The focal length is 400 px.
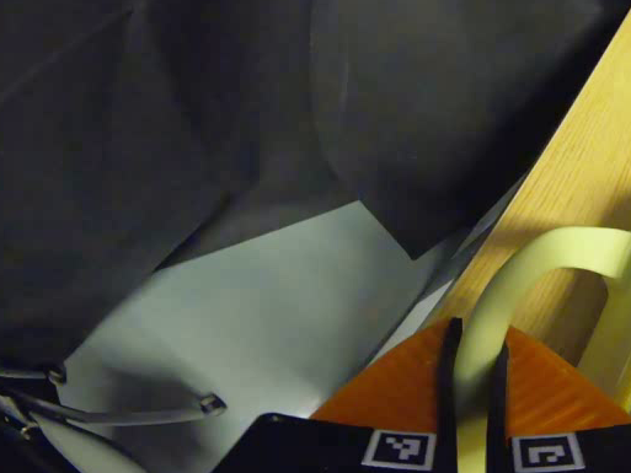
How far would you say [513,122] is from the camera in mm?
575

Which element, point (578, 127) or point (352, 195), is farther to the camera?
point (352, 195)

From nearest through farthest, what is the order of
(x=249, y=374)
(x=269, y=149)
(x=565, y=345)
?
(x=565, y=345) < (x=269, y=149) < (x=249, y=374)

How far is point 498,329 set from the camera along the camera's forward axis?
0.393ft

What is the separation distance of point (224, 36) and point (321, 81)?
0.672ft

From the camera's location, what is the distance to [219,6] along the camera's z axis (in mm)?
368

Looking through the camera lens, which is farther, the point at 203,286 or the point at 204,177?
the point at 203,286

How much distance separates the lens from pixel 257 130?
2.030 ft

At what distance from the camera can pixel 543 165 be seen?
0.704 feet

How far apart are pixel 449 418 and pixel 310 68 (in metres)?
0.570

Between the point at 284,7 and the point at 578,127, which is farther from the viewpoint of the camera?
the point at 284,7

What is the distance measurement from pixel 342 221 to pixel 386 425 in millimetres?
932

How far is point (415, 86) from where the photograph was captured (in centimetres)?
55.0

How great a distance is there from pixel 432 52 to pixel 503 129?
0.222 meters

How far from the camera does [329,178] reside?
0.871 metres

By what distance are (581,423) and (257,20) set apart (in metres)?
0.511

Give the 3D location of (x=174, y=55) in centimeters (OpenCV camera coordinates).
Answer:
(-18.3, -21.2, 39.3)

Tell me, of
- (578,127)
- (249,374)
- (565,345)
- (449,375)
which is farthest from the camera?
(249,374)

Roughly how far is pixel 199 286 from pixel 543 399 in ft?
3.162

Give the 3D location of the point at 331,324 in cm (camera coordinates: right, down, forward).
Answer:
(2.5, 23.7, 92.8)

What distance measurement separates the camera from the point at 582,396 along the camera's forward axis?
0.083 metres

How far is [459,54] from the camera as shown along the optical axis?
474 millimetres

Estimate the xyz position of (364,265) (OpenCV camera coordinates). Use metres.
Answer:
(0.119, 0.082, 0.973)
